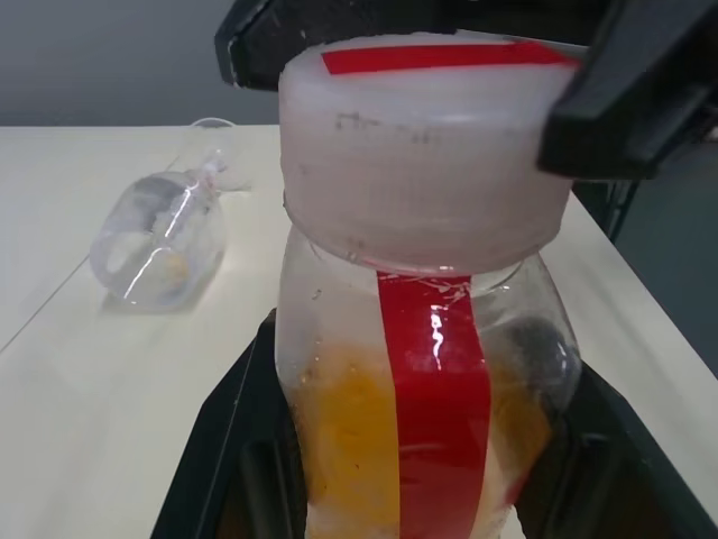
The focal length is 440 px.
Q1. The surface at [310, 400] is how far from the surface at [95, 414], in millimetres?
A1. Approx. 212mm

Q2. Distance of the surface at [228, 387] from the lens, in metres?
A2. Approx. 0.066m

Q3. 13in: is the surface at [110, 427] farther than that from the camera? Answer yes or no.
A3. No

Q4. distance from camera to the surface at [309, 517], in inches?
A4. Approx. 2.8in

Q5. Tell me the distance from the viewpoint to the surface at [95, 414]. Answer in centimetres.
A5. Approx. 22.2cm

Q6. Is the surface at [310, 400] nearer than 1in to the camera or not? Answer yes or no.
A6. No

